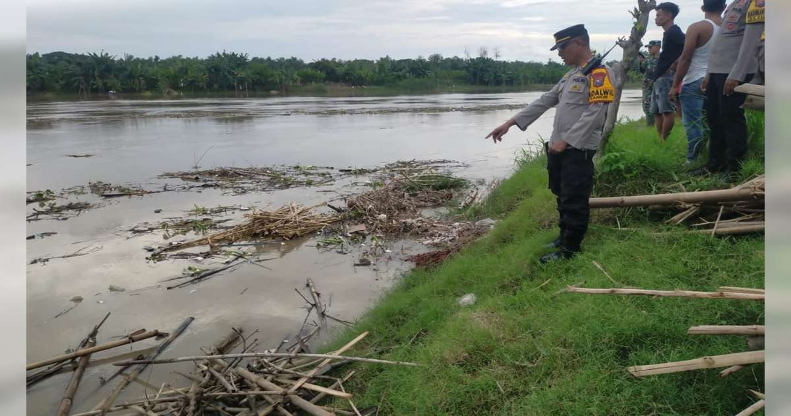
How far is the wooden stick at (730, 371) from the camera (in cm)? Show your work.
Opposite edges: (720, 376), (742, 365)
Real span ≈ 10.4 cm
Apparent span = √((742 − 720)² + (376 − 365)²) = 25 px
Focal length ≈ 570 px
Depth = focal length × real span ÷ apparent span = 570 × 10.4 ÷ 25 = 237.1 cm
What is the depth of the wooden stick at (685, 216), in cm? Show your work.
Opposite edges: (669, 224), (699, 206)
Real span ≈ 27.2 cm
Apparent span = √((699 − 669)² + (224 − 206)²) = 35 px
Depth = focal length × real span ÷ apparent span = 570 × 27.2 ÷ 35 = 443.0 cm
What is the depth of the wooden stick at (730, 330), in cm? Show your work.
Opposite edges: (687, 330), (764, 330)
Real span ≈ 34.0 cm
Apparent span = 764 − 687 = 77 px
Depth = focal length × real span ÷ apparent span = 570 × 34.0 ÷ 77 = 251.7 cm
